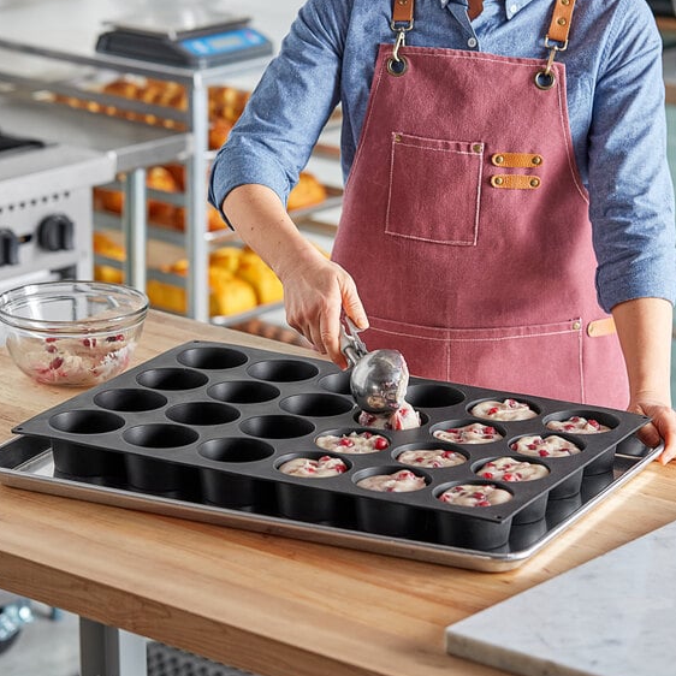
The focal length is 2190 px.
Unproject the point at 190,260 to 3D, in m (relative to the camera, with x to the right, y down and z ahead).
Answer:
(-0.35, -0.19, 5.24)

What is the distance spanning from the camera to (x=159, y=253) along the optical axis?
543 centimetres

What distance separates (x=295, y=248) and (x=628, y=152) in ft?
1.73

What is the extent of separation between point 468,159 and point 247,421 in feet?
2.73

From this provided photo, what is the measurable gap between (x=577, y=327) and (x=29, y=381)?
0.86 m

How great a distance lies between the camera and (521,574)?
7.22 ft

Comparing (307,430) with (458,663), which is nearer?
(458,663)

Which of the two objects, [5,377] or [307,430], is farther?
[5,377]

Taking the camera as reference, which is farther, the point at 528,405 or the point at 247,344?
the point at 247,344

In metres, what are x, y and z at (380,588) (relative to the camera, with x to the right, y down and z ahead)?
(0.04, 0.25, 2.15)

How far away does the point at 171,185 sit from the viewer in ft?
17.5

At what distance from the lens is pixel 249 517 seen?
2.29 metres

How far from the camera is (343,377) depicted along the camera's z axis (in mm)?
2730

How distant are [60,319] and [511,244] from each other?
67cm

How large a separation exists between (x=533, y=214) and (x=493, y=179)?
0.27 ft

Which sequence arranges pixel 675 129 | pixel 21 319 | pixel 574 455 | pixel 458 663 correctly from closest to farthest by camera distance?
1. pixel 458 663
2. pixel 574 455
3. pixel 21 319
4. pixel 675 129

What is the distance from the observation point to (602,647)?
1919 millimetres

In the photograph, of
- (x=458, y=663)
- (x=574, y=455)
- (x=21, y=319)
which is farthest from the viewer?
(x=21, y=319)

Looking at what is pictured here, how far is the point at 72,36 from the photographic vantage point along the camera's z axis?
5.67 meters

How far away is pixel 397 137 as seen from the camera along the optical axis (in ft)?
10.7

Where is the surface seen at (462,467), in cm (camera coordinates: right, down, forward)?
(13, 14, 234)

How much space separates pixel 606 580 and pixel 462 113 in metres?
1.26

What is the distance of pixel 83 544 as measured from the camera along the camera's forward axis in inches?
89.6
